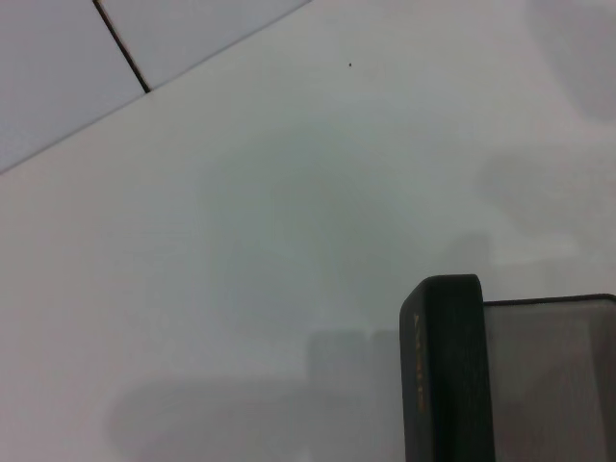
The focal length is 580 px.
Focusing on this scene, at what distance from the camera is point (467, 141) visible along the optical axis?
14.66 inches

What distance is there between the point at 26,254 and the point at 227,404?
16.8 cm

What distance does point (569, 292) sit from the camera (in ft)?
1.060

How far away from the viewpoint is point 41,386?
0.339m

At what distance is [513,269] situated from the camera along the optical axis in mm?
333

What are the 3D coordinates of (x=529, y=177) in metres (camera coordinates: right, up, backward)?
(0.137, 0.034, -0.356)

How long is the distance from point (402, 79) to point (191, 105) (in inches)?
5.82

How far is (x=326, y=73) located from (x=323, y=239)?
127 millimetres

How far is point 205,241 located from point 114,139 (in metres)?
0.109

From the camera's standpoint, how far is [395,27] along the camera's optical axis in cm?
41.9

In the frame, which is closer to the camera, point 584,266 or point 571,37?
point 584,266

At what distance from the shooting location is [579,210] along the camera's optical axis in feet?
1.124

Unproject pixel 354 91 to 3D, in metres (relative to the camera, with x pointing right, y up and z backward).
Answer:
(0.036, 0.097, -0.401)

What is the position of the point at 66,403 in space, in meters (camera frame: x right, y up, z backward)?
(-0.132, -0.096, -0.333)

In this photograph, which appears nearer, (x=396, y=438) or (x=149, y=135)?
(x=396, y=438)

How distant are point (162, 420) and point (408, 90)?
25.8cm

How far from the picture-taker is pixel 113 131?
0.413 metres

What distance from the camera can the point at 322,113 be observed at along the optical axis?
1.302ft

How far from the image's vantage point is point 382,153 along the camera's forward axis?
377 mm

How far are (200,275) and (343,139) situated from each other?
0.128 metres

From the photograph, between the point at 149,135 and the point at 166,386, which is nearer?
the point at 166,386
